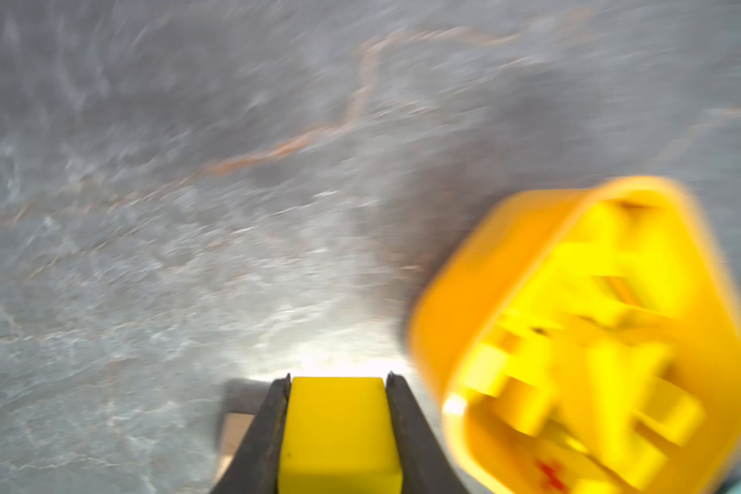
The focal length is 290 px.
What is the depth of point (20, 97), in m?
0.126
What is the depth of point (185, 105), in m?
0.142
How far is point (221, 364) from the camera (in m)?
0.170
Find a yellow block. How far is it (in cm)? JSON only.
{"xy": [340, 455], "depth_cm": 6.6}
